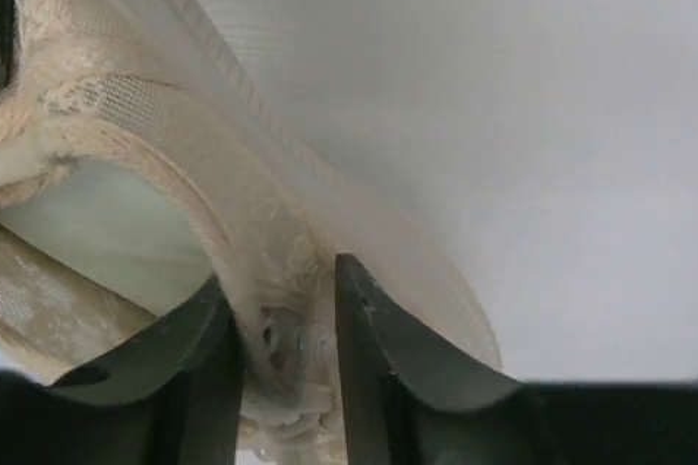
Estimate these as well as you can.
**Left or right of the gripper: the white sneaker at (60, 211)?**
Left

